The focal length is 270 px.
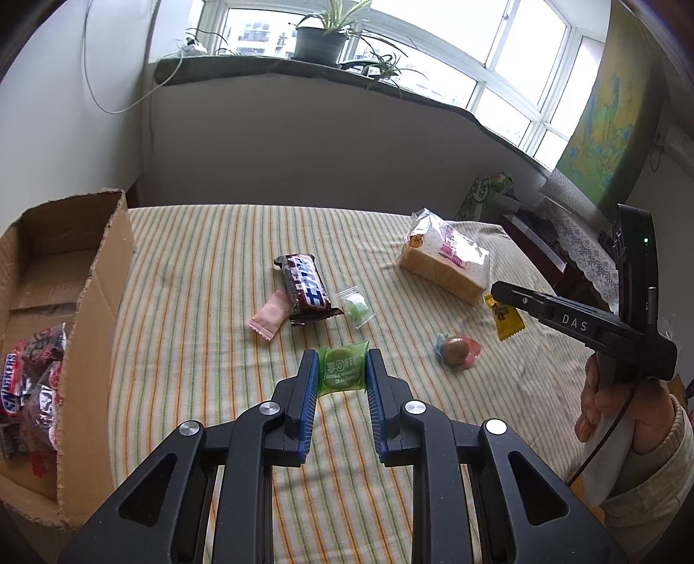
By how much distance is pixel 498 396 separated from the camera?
201mm

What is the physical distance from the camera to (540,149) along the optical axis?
4.961ft

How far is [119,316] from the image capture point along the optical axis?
0.16 metres

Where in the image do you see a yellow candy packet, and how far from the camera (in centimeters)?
[506, 321], 20.3 centimeters

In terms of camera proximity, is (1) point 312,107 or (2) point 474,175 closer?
(1) point 312,107

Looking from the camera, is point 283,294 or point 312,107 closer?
point 283,294

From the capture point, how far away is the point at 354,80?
1.700 feet

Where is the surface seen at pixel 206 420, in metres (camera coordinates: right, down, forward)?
(-0.083, 0.080, 0.133)

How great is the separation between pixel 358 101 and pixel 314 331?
629mm

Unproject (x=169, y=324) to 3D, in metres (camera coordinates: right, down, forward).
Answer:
(-0.130, 0.027, 0.170)

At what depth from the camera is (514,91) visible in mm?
1177

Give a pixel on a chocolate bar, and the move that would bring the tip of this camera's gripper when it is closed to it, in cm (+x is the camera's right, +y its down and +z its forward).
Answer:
(306, 289), offset (-2.8, -3.5, 7.6)

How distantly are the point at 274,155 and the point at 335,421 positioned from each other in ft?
2.16

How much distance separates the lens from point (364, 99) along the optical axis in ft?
1.84

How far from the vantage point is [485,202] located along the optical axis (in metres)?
0.83

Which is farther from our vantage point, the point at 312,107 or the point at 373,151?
the point at 373,151

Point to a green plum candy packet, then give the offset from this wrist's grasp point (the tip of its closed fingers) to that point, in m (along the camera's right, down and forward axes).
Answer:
(342,373), offset (0.000, 0.003, -0.017)

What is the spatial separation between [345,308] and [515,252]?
14.95 inches

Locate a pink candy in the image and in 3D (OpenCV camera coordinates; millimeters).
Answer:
[271,315], at (-54, 20, 198)

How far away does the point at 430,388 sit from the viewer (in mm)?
193

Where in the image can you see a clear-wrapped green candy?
(357, 306)

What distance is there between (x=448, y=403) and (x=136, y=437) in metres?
0.22

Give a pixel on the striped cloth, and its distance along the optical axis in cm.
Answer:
(217, 347), 17.1 cm
